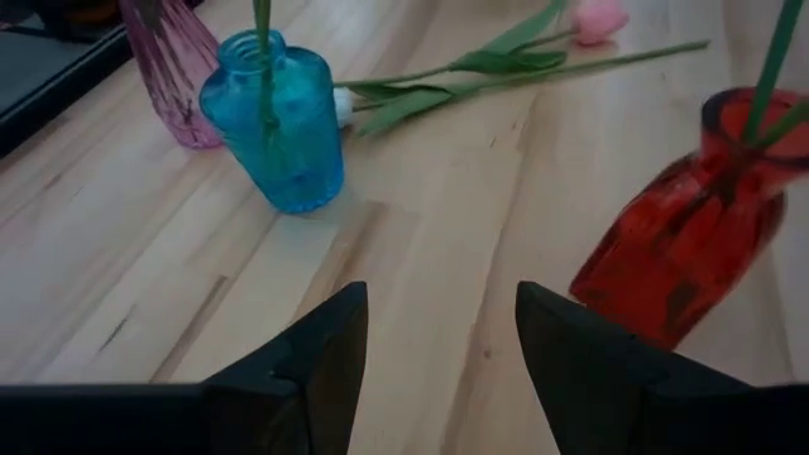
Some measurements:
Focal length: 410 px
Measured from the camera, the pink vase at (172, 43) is 27.0 cm away.
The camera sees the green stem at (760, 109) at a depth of 12.5 cm.
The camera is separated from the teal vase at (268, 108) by 21.7 cm.
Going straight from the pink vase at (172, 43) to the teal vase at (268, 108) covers 11.5 cm.
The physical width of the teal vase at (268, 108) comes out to 6.8 cm.
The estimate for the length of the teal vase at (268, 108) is 10.4 cm.
